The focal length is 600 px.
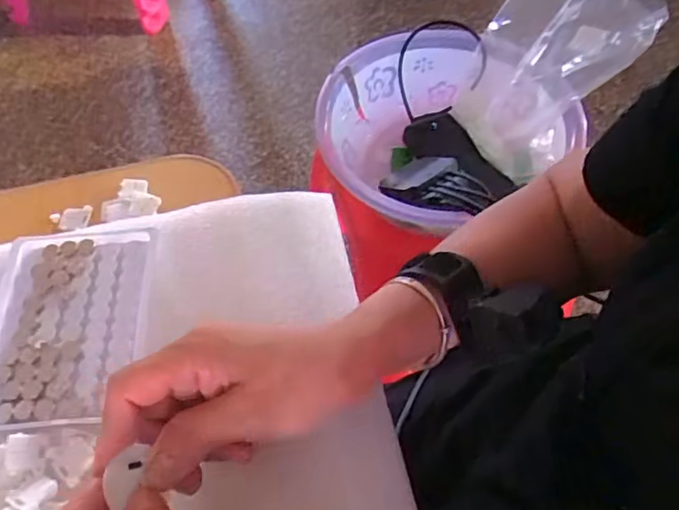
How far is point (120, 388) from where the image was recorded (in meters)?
0.267

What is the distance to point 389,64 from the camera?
76.4 cm

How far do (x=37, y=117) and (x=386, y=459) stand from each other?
4.827 feet

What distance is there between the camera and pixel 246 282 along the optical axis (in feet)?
1.239

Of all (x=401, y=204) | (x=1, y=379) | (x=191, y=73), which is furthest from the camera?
(x=191, y=73)

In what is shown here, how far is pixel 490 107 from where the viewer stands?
700 mm

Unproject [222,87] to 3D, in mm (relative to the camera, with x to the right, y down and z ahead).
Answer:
(-299, -428, 1526)

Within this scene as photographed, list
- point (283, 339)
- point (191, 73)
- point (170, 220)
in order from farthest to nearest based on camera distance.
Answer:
point (191, 73) → point (170, 220) → point (283, 339)

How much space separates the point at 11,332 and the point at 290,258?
0.568 feet

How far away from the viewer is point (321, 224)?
0.416 meters

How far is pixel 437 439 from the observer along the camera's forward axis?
1.472 feet

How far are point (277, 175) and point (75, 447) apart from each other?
3.589 feet

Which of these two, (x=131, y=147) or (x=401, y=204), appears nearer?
(x=401, y=204)

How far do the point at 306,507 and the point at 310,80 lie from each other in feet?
4.523

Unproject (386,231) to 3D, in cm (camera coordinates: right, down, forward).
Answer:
(5.1, -2.6, 65.4)

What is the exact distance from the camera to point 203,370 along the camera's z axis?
270mm

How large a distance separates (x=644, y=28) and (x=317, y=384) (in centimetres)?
53.9

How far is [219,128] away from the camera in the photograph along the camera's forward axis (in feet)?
4.723

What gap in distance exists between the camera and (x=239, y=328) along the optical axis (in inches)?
11.23

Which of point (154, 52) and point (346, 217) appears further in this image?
point (154, 52)

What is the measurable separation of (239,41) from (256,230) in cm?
138.8

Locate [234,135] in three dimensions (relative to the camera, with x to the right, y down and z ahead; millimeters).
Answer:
(-252, -286, 1427)

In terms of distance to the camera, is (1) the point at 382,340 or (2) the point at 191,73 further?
(2) the point at 191,73
